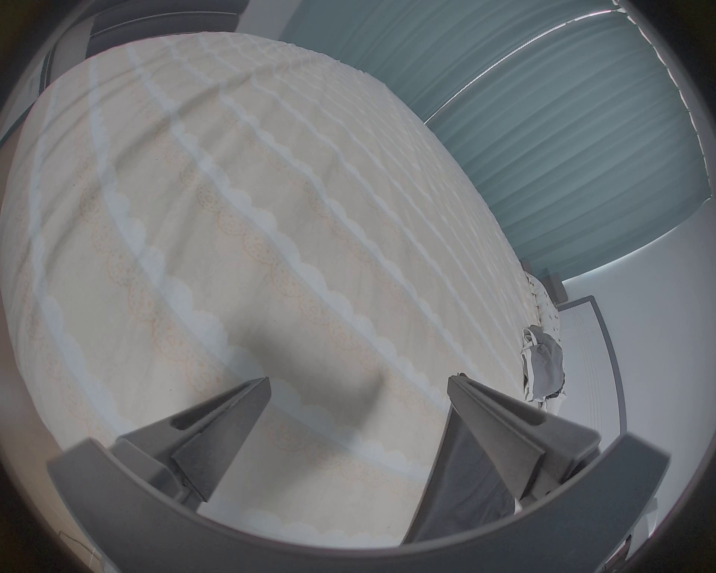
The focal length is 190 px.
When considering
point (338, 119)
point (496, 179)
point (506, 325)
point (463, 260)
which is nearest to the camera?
point (338, 119)

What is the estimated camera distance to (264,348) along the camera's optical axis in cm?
10.6

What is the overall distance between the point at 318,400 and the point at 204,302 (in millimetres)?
92

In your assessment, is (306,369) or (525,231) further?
(525,231)

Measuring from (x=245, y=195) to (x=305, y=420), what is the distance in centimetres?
16.6

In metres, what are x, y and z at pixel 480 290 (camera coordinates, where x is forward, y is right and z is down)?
(0.352, 0.249, 0.008)

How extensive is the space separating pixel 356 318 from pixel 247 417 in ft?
0.340

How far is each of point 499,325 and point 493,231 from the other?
57.8cm

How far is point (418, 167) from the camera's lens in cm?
38.1

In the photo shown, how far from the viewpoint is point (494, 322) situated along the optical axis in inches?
13.94

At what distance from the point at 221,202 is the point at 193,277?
0.198ft

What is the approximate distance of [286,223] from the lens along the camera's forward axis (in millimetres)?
144

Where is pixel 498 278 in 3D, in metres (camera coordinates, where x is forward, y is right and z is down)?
(0.496, 0.419, -0.026)

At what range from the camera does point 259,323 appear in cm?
10.9

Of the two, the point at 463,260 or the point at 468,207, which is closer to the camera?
the point at 463,260

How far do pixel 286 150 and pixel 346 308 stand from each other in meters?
0.171

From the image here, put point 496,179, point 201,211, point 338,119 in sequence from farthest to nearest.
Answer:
1. point 496,179
2. point 338,119
3. point 201,211

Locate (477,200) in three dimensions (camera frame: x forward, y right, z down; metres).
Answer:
(0.772, 0.562, -0.402)

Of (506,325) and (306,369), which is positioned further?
(506,325)

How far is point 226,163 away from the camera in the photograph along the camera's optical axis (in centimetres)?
12.6

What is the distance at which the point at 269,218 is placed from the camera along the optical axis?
0.136 meters

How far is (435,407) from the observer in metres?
0.174

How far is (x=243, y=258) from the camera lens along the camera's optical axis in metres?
0.115
